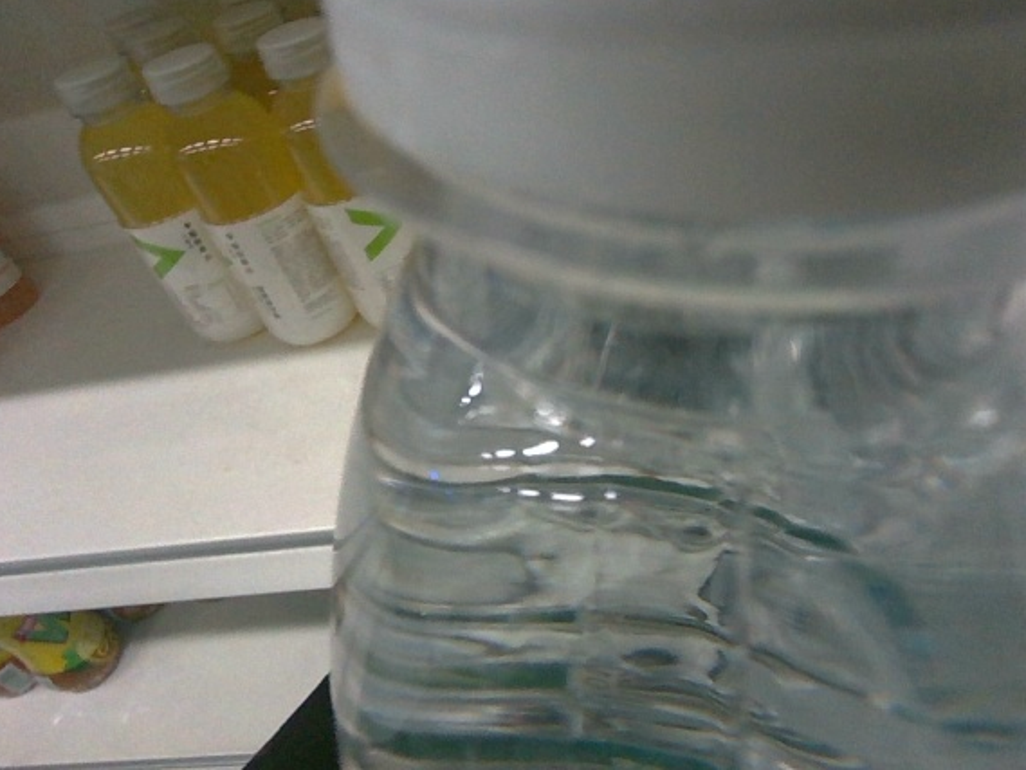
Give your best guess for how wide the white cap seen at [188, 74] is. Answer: approx. 39 mm
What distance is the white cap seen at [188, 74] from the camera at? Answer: approx. 369 mm
